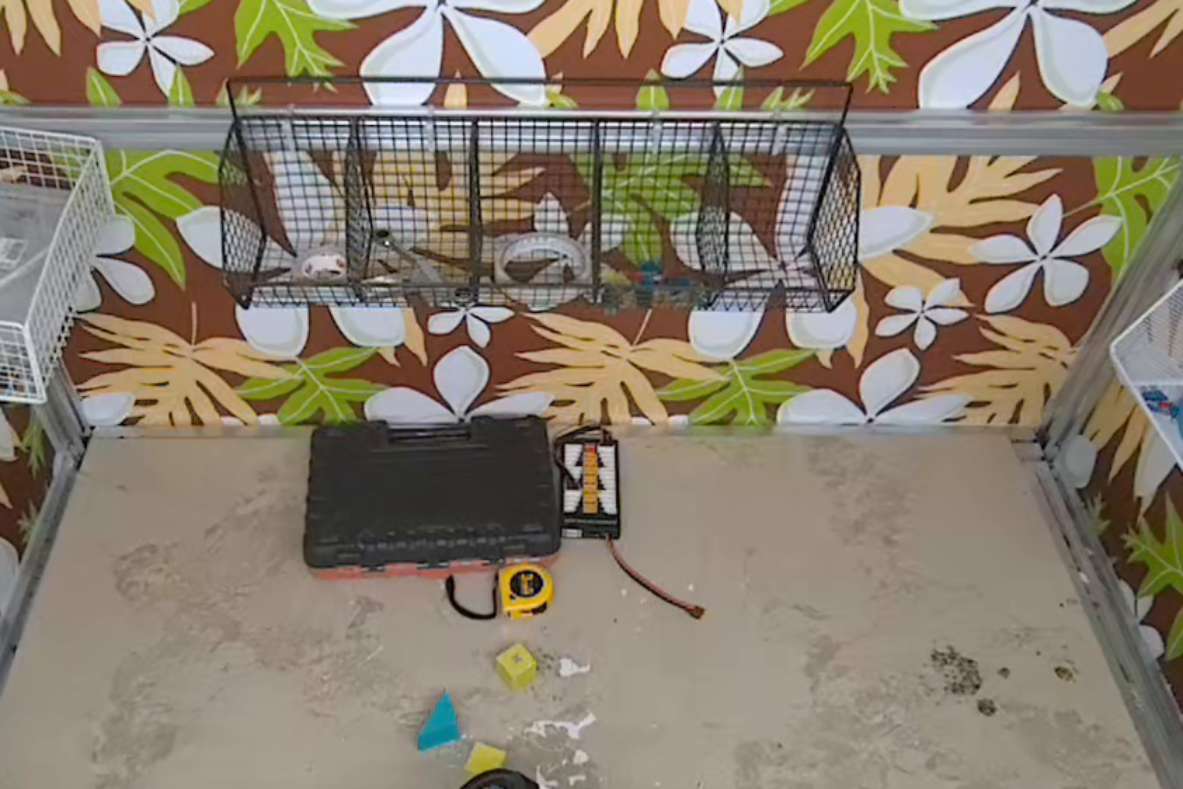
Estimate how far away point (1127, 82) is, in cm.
93.2
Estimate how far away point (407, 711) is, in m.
0.99
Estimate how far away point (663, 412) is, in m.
1.25
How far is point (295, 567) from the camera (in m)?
1.09
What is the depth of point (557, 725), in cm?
99.0
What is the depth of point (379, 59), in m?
0.91
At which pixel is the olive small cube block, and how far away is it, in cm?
(518, 666), 99.5 cm
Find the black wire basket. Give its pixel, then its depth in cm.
(480, 191), 98.3 cm
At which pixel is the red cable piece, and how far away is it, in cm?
(639, 581), 109.3 cm
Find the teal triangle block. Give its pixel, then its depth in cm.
(442, 726), 98.1 cm
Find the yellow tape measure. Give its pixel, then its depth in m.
(526, 587), 1.059 m
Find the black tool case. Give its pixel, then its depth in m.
(434, 493), 1.137 m
